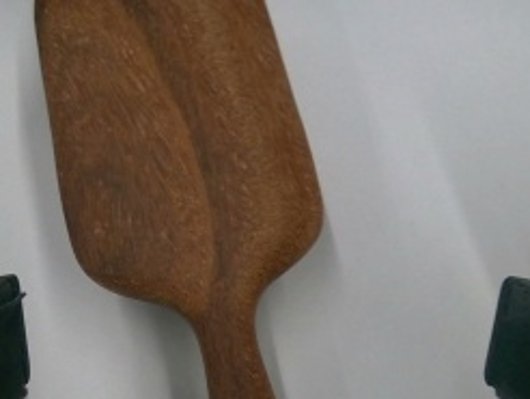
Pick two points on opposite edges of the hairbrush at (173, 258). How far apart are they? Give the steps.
Actual span ≈ 7.0 cm
Opposite edges: (87, 272), (315, 237)
Span in pixels = √((315 - 87)² + (272 - 237)²) = 231 px
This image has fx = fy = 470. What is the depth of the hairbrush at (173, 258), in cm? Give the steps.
Depth = focal length · actual span / span in pixels = 470 · 7.0 / 231 = 14.2 cm
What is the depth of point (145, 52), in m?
0.151
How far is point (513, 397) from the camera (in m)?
0.085
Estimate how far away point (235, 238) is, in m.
0.139
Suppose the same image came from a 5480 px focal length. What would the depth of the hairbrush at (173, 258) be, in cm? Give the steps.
Depth = focal length · actual span / span in pixels = 5480 · 7.0 / 231 = 166.1 cm
